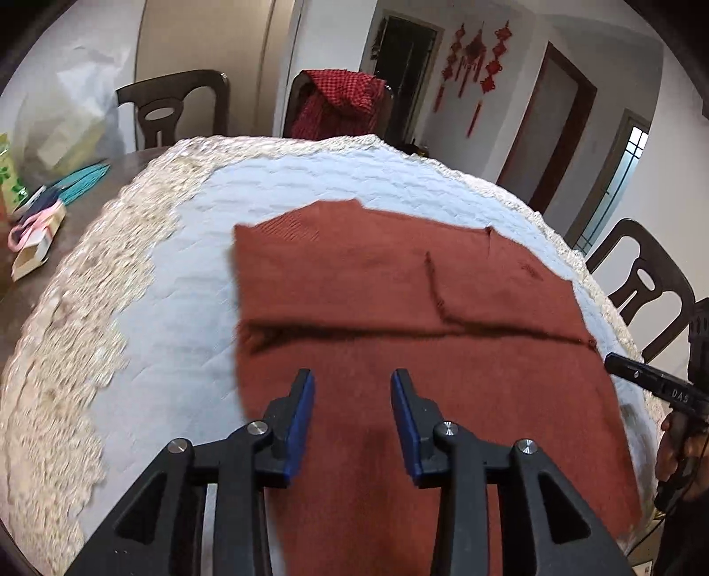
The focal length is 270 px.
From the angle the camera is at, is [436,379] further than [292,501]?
Yes

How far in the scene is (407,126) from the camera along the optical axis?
2.910 m

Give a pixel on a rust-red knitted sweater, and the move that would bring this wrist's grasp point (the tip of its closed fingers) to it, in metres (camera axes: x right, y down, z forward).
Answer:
(399, 288), offset (0.038, -0.047, 0.077)

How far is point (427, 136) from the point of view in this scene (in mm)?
2765

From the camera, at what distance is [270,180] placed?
1.022 ft

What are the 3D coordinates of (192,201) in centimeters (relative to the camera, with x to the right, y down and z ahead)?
(-17.5, -11.4, 25.0)

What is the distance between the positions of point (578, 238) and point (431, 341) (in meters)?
3.011

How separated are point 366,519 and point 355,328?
0.364ft

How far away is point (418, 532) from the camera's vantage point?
9.4 cm

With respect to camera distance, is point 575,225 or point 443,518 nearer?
point 443,518

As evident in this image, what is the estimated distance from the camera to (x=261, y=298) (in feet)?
0.525

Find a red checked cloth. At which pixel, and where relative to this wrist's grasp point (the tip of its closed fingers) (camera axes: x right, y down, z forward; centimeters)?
(341, 98), offset (-2.8, -74.8, 61.2)

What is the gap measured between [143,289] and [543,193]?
129.76 inches

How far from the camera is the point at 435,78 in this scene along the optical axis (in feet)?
7.520

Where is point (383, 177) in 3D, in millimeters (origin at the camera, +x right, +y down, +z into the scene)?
(50, -194, 382)

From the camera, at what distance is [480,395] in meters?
0.154

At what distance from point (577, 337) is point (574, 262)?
9.73 inches

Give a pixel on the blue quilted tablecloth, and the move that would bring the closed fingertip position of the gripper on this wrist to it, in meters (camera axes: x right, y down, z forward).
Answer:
(186, 310), offset (-0.110, -0.031, 0.030)

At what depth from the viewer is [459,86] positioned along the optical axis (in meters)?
1.998

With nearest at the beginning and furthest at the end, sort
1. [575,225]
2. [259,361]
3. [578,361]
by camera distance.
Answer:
[259,361] < [578,361] < [575,225]
